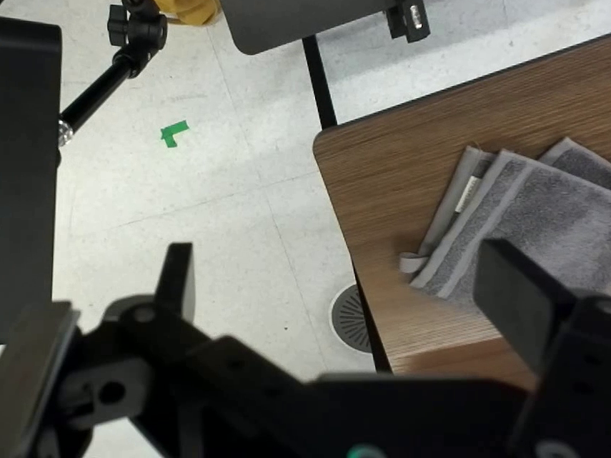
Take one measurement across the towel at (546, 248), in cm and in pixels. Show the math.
True size: about 17.1 cm
Edges: (472, 197), (605, 288)
Size in the image = sqrt((605 - 472)^2 + (288 - 197)^2) = 161 px
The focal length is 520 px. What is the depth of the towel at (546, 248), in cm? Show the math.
Depth = focal length * true size / size in the image = 520 * 17.1 / 161 = 55.2 cm
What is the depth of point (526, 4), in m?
1.158
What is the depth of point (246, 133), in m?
1.342
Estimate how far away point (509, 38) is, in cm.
118.8
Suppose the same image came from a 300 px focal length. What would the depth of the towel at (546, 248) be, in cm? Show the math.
Depth = focal length * true size / size in the image = 300 * 17.1 / 161 = 31.9 cm
